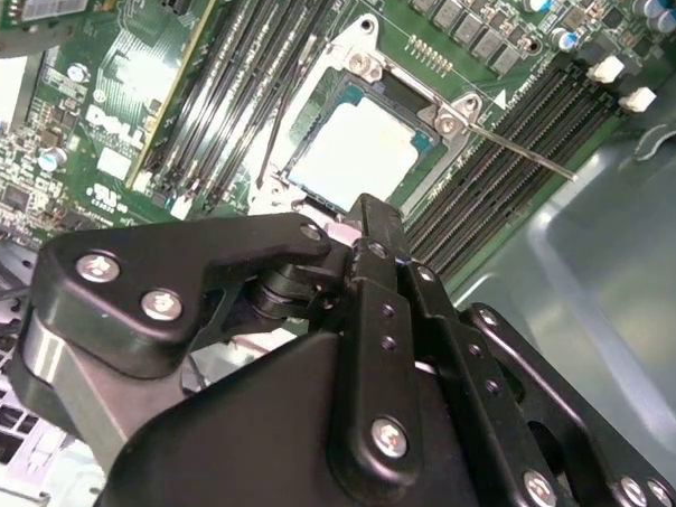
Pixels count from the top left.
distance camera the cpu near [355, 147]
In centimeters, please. 19.8cm.
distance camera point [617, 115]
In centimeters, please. 18.4cm.
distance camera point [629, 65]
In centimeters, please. 17.8cm.
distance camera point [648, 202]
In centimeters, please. 17.4cm.
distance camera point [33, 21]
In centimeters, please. 13.1cm.
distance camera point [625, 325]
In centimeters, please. 15.6cm.
